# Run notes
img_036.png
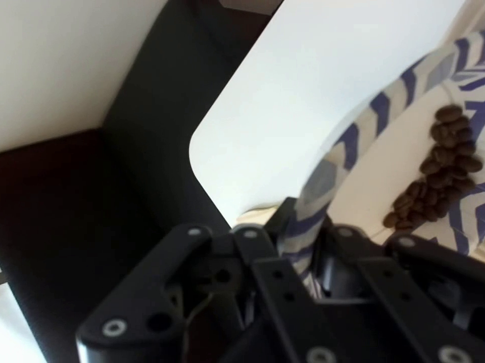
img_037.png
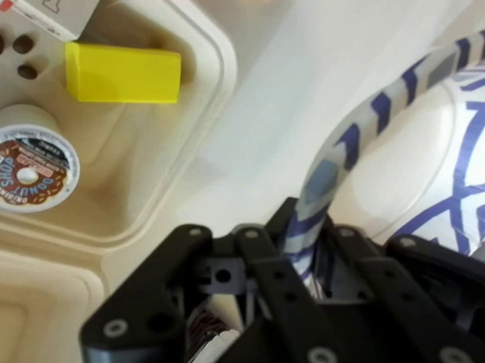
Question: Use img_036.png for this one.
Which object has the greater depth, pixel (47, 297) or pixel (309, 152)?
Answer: Pixel (47, 297)

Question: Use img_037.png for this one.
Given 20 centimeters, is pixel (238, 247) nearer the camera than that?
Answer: Yes

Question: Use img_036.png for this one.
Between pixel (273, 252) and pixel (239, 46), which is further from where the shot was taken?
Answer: Pixel (239, 46)

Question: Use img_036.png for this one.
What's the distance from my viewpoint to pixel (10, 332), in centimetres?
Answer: ~85.2 centimeters

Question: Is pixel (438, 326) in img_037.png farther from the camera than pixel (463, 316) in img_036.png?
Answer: No

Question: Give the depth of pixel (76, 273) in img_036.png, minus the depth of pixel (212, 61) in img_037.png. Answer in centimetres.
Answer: 58.8 centimeters

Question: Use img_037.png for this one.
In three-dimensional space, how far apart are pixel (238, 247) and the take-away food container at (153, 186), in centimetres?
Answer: ~14.0 centimeters

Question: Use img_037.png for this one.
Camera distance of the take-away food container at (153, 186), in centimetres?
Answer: ~24.6 centimeters

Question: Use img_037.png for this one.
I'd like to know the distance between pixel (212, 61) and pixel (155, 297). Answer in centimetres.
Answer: ~18.2 centimeters

